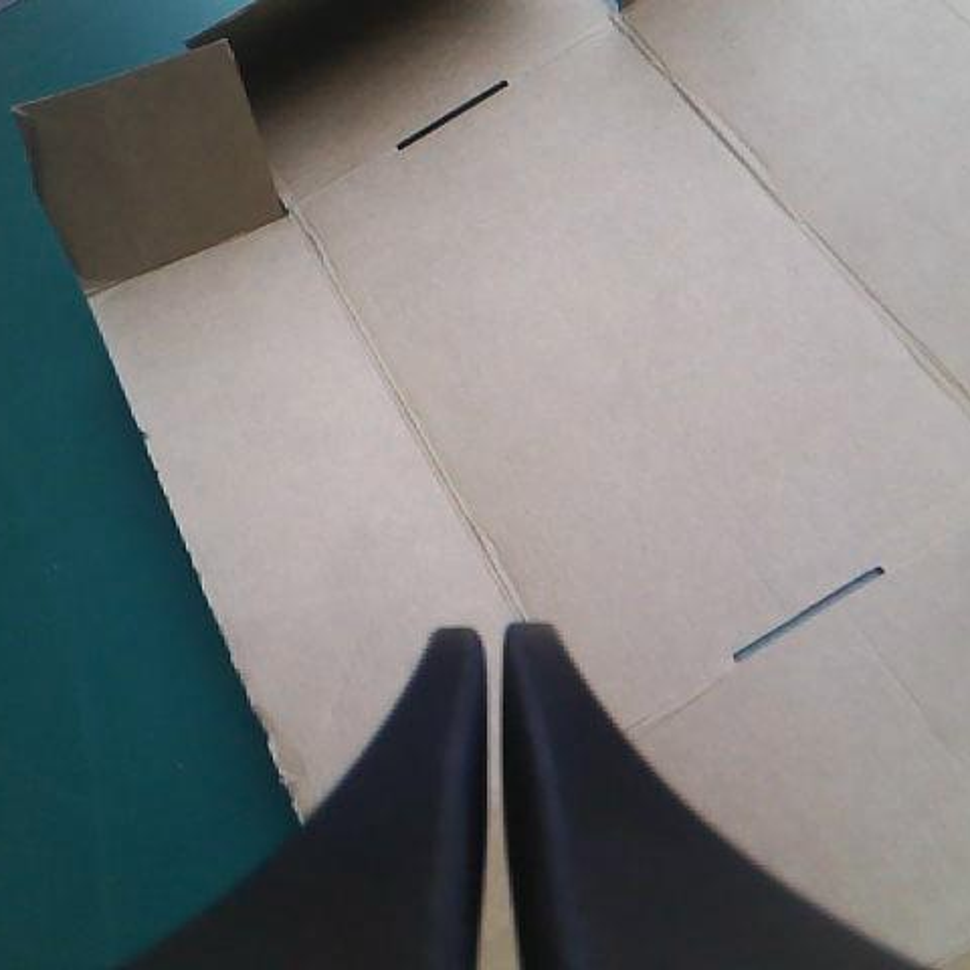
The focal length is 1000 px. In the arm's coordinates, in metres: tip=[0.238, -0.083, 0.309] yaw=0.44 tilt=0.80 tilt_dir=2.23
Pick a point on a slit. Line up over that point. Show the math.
Slit: at (853, 585)
Where the gripper would land: (666, 809)
Gap right in the picture ~ 0.072 m
Gap up in the picture ~ 0.071 m
Picture right, in the arm's axes = (cos(yaw), sin(yaw)) = (cos(0.44), sin(0.44)) = (0.905, 0.426)
Picture up, in the arm's axes = (-sin(yaw), cos(yaw)) = (-0.426, 0.905)
Move = gap right * picture right + gap up * picture up = 0.072 * (0.905, 0.426) + 0.071 * (-0.426, 0.905) = (0.035, 0.095) m
New position = tip + move = (0.238, -0.083) + (0.035, 0.095) = (0.273, 0.012) m
Length of the move = sqrt(0.035**2 + 0.095**2) = 0.101 m
Lined up already (within 0.02 m)? 0.101 >= 0.02, so no
